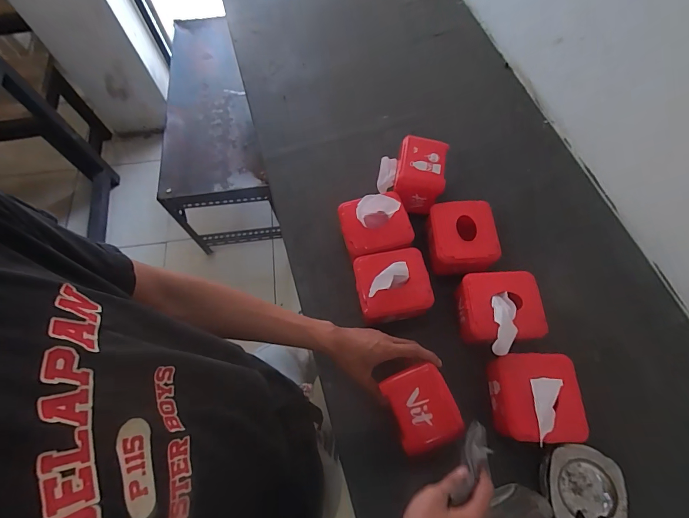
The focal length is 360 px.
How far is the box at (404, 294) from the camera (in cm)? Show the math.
Edge pixels: (356, 290), (429, 276)
Actual span ≈ 13.5 cm
Apparent span = √((429 - 356)² + (290 - 276)²) = 74 px
Depth = focal length · actual span / apparent span = 360 · 13.5 / 74 = 65.7 cm
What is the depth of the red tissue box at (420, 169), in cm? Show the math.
Edge pixels: (420, 136), (420, 214)
Actual span ≈ 16.0 cm
Apparent span = 214 - 136 = 78 px
Depth = focal length · actual span / apparent span = 360 · 16.0 / 78 = 73.8 cm
